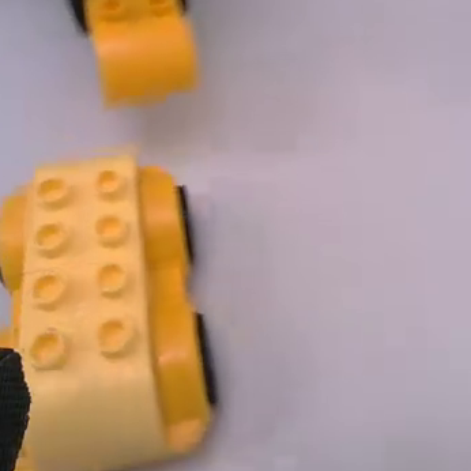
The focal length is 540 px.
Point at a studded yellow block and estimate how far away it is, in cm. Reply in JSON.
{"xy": [136, 23], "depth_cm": 18.1}
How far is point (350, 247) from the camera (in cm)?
19.9
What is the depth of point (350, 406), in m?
0.165
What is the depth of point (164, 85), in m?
0.186
